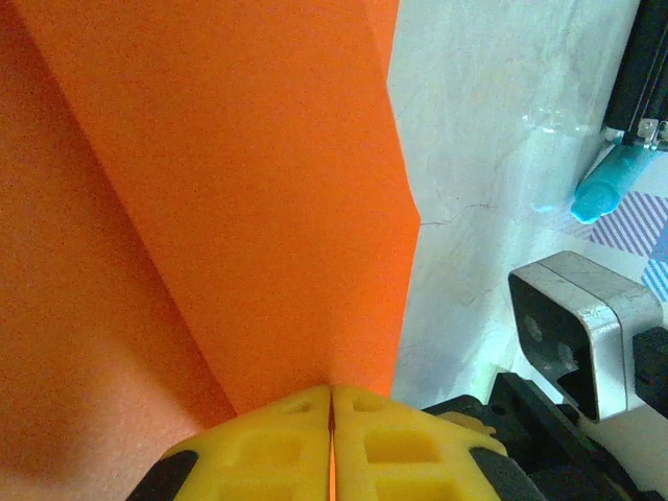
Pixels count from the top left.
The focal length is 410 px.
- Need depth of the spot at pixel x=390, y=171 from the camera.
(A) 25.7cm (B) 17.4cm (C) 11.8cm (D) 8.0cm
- D
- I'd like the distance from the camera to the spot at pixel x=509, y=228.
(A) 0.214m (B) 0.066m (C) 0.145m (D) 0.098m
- A
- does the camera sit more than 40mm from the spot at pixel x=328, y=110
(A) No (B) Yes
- B
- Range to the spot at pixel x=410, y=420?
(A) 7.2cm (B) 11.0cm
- A
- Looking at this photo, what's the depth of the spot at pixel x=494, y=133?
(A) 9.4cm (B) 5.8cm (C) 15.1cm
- C
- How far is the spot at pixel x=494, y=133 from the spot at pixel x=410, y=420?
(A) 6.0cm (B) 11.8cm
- B
